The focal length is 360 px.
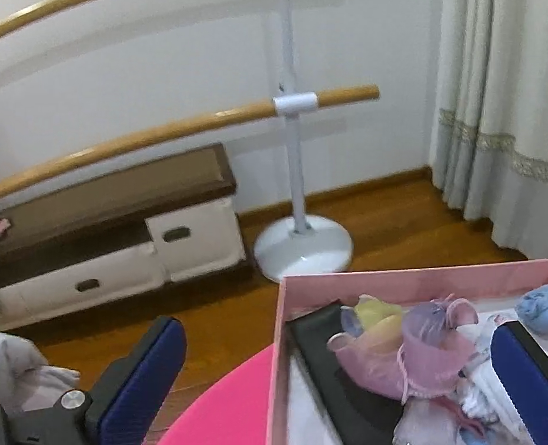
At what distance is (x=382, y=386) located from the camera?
271 mm

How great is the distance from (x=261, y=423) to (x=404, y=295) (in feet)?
0.666

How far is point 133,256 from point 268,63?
2.620ft

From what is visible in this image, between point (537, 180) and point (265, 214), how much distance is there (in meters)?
1.095

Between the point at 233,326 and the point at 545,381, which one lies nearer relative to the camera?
the point at 545,381

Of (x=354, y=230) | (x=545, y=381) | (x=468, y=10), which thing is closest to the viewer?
(x=545, y=381)

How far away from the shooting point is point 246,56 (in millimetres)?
1217

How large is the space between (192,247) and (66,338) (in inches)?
27.82

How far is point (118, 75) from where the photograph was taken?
113.2cm

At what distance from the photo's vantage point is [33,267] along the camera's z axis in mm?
1099

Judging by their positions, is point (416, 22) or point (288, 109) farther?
point (416, 22)

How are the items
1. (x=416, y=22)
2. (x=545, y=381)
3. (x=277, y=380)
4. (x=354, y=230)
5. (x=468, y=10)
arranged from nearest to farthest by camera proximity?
(x=545, y=381)
(x=277, y=380)
(x=468, y=10)
(x=416, y=22)
(x=354, y=230)

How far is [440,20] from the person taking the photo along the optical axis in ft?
4.177

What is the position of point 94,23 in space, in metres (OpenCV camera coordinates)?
(-0.619, -0.632, 1.001)

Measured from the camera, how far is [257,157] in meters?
1.457

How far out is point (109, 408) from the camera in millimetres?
73

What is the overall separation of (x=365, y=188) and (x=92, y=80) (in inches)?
49.76

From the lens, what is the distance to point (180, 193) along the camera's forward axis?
3.933 ft

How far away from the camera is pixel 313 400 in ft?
1.015

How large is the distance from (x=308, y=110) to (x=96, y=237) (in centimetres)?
81.3

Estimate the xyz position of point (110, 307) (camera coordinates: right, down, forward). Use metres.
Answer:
(-0.686, 0.342, 1.418)

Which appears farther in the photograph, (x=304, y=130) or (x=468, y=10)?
(x=304, y=130)

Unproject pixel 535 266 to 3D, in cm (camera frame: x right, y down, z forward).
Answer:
(29.6, 5.2, 35.1)
